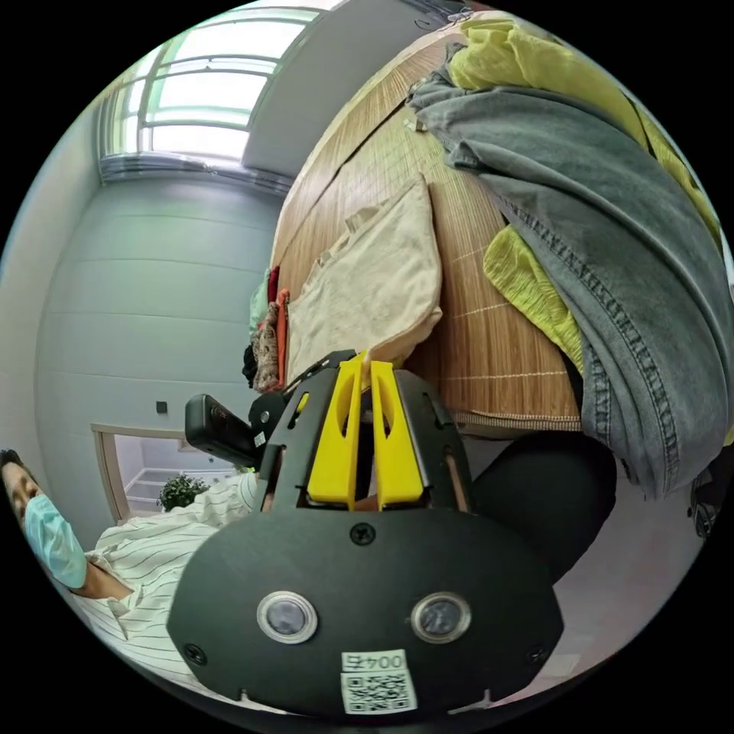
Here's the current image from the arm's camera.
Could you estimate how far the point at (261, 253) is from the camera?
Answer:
Approximately 184.4 centimeters.
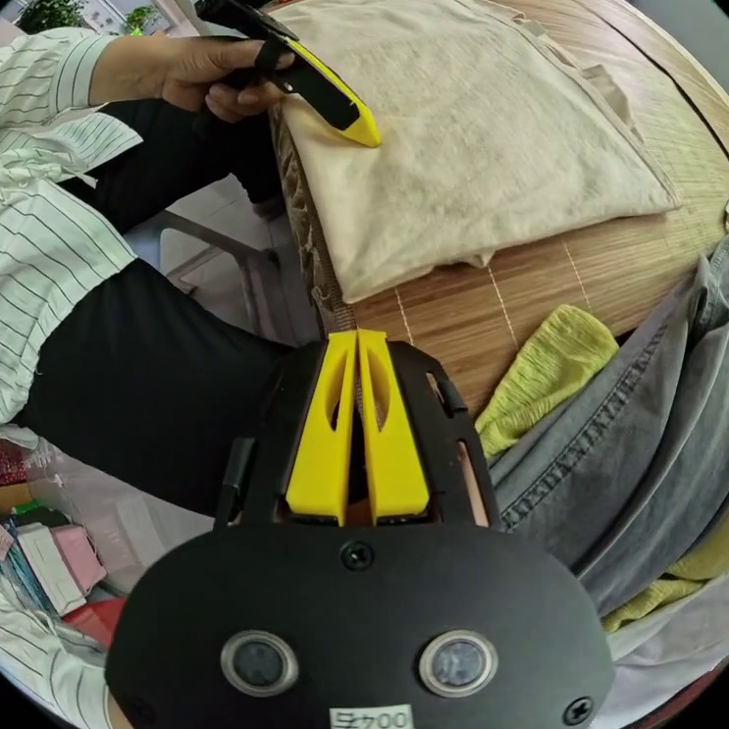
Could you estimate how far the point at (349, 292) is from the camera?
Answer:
Approximately 17.1 centimeters.
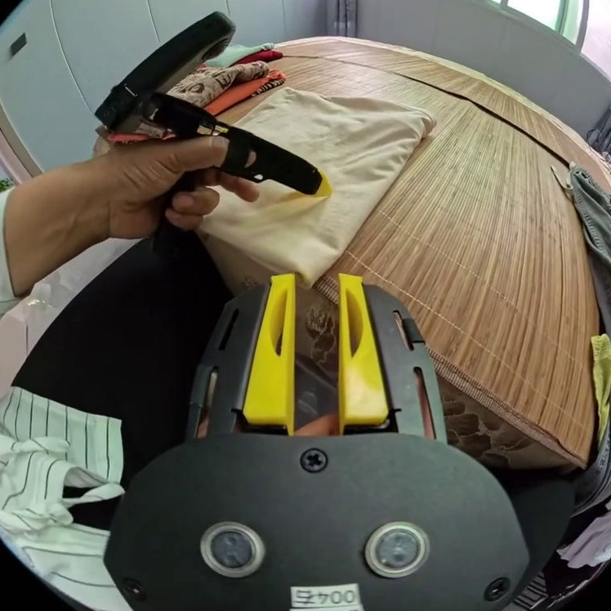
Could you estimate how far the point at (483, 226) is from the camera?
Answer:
Approximately 21.1 centimeters.
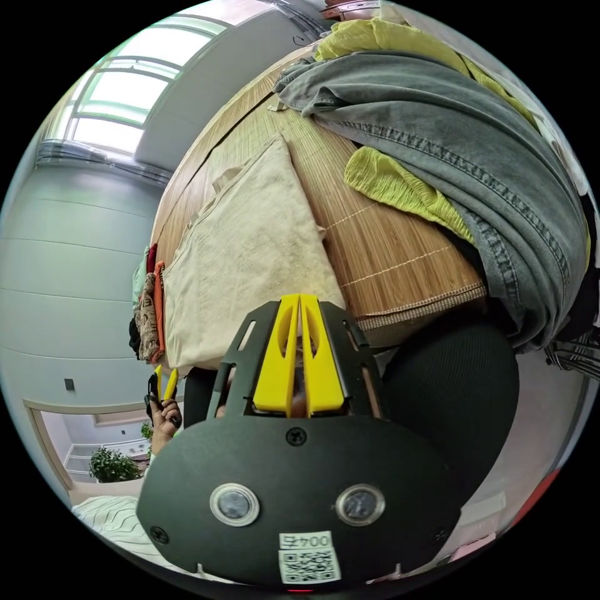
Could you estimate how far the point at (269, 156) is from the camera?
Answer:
Approximately 23.5 centimeters.
